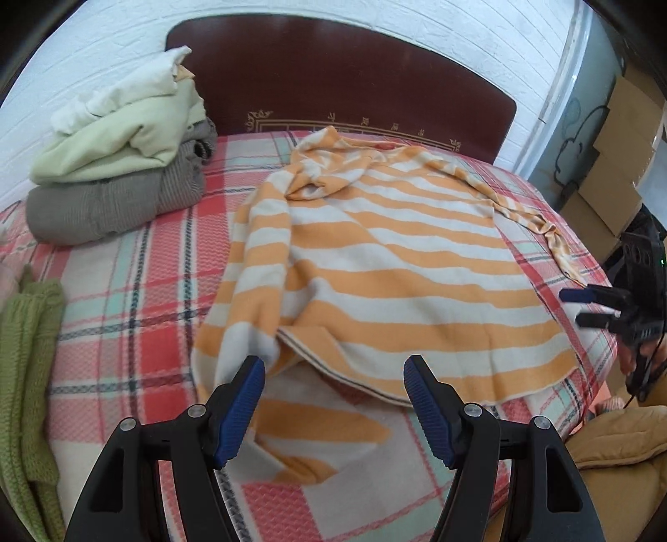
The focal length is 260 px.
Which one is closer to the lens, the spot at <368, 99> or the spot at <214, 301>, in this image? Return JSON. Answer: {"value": "spot at <214, 301>"}
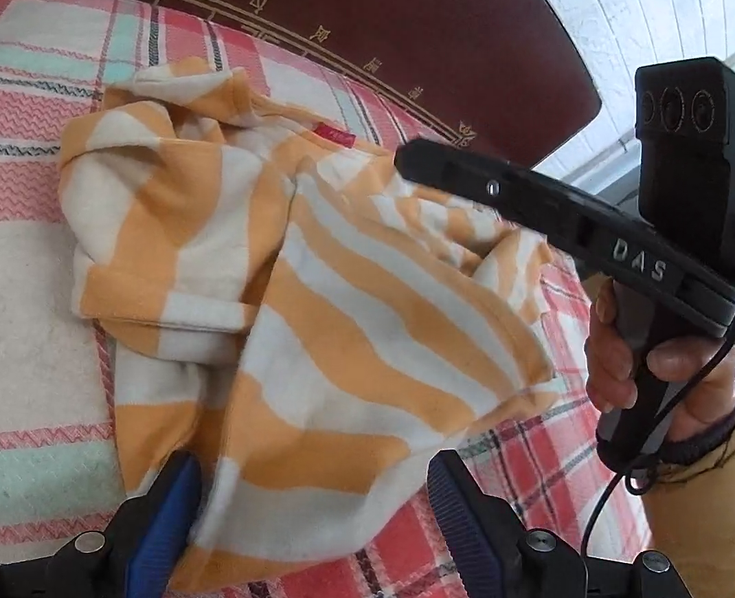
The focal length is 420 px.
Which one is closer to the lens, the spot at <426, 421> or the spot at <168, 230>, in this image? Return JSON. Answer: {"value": "spot at <168, 230>"}
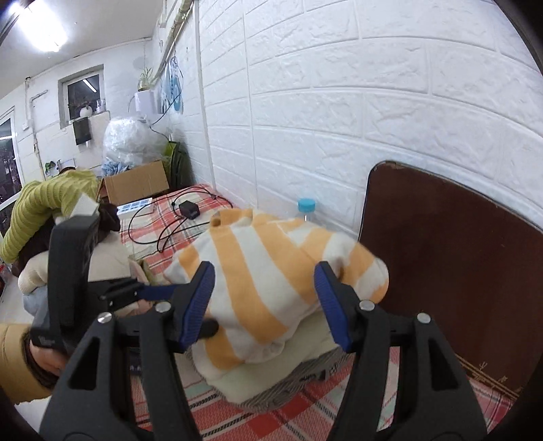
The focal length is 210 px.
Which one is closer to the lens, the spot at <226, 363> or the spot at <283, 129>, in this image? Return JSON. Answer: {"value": "spot at <226, 363>"}
